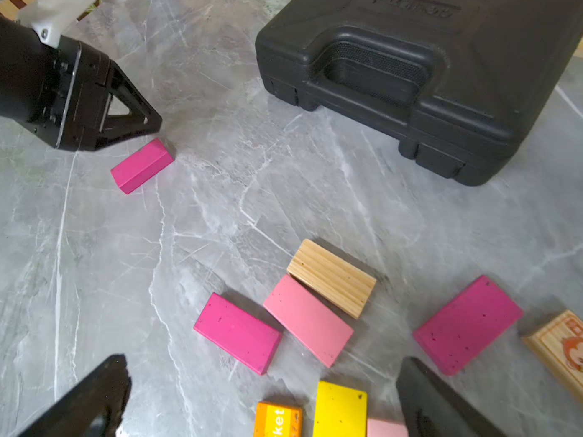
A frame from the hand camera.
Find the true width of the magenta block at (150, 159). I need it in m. It's about 0.031m across.
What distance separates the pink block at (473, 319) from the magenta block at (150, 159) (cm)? 29.9cm or so.
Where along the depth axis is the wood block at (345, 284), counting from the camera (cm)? The camera is 20.6cm from the wood block at (345, 284).
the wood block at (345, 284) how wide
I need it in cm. Something like 2.9cm.
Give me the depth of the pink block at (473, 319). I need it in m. About 0.179m.
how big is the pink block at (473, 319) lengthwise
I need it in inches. 2.5in, roughly.
